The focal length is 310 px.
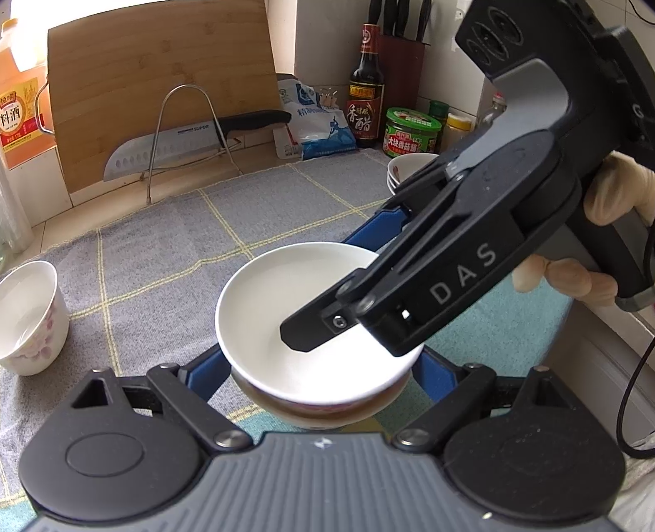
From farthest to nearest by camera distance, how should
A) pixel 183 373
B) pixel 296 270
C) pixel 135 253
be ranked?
pixel 135 253, pixel 296 270, pixel 183 373

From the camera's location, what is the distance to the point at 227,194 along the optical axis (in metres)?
0.394

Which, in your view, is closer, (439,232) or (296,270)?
(439,232)

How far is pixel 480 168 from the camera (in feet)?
0.331

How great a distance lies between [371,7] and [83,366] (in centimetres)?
67.5

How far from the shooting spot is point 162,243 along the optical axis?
1.006 ft

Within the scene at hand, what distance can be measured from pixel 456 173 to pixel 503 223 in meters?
0.060

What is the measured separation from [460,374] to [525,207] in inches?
2.52

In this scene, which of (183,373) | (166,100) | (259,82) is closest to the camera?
(183,373)

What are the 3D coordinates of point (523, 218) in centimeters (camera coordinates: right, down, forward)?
(5.1, -1.3, 6.9)

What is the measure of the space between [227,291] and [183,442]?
0.117 m

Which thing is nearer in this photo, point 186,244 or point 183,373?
point 183,373

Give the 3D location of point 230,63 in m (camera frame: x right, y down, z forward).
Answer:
(-0.147, -0.312, 0.386)

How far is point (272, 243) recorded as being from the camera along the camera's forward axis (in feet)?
1.056

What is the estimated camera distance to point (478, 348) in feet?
0.778

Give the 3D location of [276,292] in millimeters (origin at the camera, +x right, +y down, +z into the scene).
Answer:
(-31, 16, 189)

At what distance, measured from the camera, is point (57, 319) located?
0.176 metres

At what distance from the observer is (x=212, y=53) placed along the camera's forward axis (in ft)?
1.190

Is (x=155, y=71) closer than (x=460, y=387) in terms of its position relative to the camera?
No

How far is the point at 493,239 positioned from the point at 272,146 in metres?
0.540

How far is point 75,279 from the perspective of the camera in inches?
9.96

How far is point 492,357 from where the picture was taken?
230 mm

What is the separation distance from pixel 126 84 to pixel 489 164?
1.430 ft
